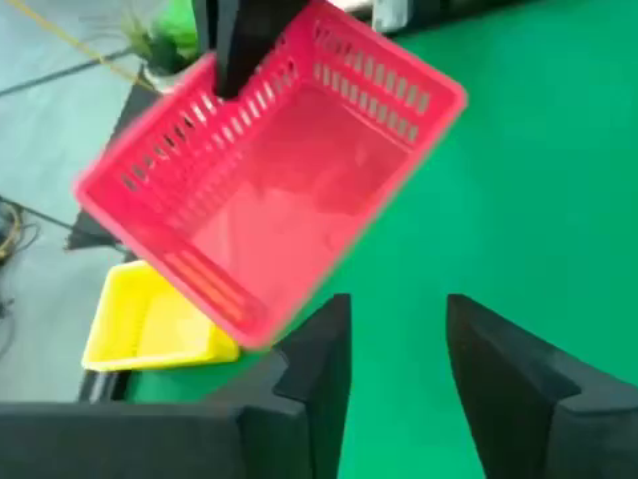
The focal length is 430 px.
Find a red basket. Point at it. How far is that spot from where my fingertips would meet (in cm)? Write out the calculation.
Where the fingertips would meet: pixel (398, 318), depth ~ 11.0 cm
Red basket: pixel (238, 186), depth ~ 24.1 cm
Ahead = object depth - fingertip depth = 24.1 - 11.0 = 13.1 cm
Right of the fingertips ~ -7.7 cm
Down from the fingertips ~ -5.0 cm
Total distance = sqrt(ahead**2 + right**2 + down**2) = sqrt(13.1**2 + (-7.7)**2 + (-5.0)**2) = 16.0 cm
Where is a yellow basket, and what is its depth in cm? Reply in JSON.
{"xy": [152, 333], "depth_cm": 48.5}
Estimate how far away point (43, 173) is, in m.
2.43
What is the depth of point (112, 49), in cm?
283.3
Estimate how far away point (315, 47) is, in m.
0.23
